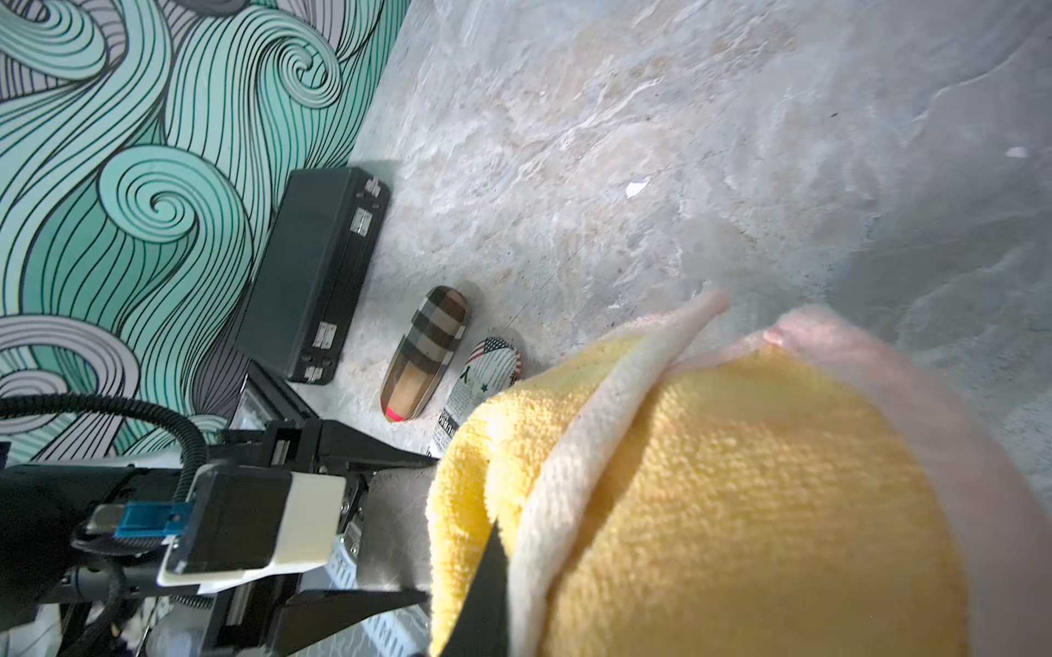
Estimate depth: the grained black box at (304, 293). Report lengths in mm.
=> ~524 millimetres
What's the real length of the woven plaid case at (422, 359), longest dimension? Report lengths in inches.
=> ~6.4 inches
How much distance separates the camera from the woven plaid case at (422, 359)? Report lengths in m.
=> ~0.420 metres
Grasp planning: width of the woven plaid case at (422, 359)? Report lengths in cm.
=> ~6.0 centimetres
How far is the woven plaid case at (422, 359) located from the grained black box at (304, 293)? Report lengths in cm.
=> ~23.9 centimetres
